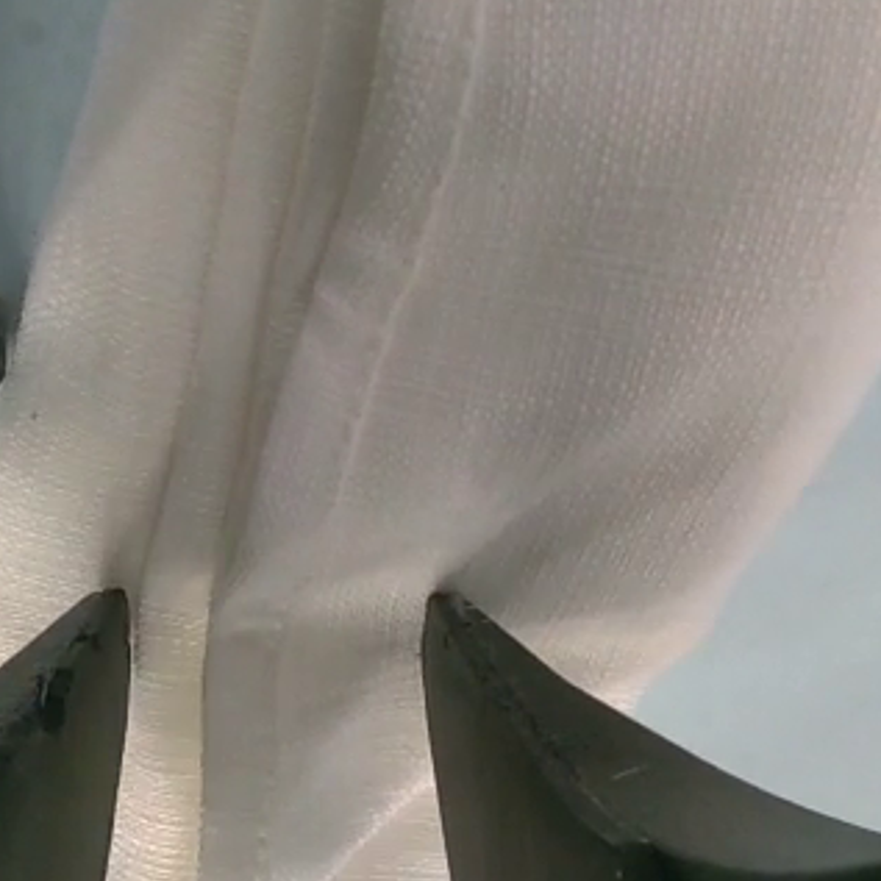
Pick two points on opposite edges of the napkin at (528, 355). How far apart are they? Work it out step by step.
True size ≈ 10.0 cm
Edges: (96, 75), (777, 516)
Size in pixels = √((777 − 96)² + (516 − 75)²) = 811 px
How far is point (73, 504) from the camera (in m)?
0.146
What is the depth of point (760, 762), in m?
0.171
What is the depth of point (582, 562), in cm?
13.8
